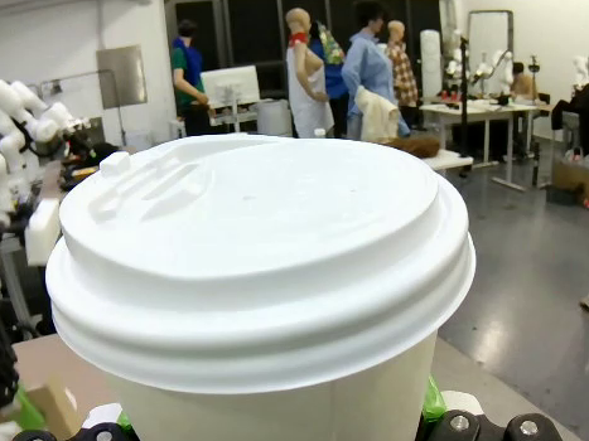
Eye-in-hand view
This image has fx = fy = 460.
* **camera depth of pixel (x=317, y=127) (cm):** 324.1
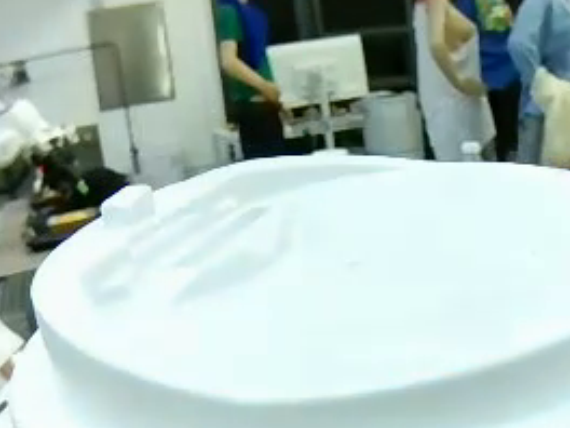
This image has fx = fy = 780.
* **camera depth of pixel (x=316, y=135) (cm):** 518.8
